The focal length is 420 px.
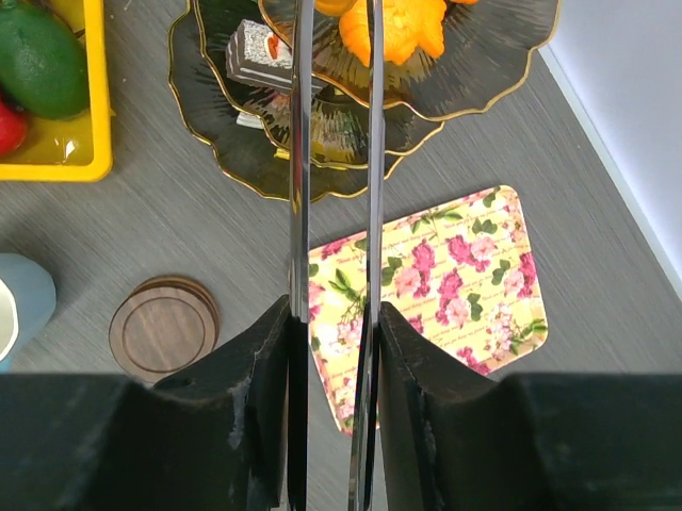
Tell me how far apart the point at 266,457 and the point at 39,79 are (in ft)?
1.124

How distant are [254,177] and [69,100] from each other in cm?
15.4

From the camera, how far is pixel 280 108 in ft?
0.956

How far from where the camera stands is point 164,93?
386 mm

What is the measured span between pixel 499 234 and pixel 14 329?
477mm

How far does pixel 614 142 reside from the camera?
22.08 inches

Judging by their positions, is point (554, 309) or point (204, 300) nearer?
point (204, 300)

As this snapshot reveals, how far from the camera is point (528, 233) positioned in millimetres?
526

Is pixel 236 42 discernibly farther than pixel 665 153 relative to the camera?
No

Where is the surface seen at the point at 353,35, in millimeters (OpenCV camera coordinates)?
(5, -97, 184)

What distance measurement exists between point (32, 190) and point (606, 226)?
666 mm

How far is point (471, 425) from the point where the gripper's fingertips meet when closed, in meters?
0.106

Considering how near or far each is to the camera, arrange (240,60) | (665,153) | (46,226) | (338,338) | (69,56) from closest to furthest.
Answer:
(240,60)
(69,56)
(46,226)
(338,338)
(665,153)

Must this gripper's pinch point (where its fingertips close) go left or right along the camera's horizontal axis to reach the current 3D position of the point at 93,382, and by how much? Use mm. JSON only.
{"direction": "left", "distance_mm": 17}

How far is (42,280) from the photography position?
326 mm

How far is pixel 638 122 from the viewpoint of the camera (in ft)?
1.721

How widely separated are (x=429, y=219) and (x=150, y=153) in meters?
0.298

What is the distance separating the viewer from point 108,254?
38.1 centimetres

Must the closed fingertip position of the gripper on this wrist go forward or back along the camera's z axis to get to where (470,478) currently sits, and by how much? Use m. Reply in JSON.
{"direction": "back", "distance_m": 0.102}

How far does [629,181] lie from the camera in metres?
0.577

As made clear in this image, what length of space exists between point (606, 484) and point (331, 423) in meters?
0.466

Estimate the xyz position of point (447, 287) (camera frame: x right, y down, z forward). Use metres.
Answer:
(0.122, 0.039, 0.490)

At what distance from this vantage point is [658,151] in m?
0.533

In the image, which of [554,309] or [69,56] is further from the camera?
[554,309]

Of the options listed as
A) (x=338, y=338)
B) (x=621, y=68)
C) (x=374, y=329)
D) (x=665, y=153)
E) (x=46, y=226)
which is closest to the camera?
(x=374, y=329)

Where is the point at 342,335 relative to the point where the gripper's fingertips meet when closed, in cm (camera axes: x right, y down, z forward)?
(0.3, 7.0, 30.5)

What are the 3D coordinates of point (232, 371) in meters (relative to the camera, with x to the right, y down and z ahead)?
(-0.021, 0.022, 0.080)
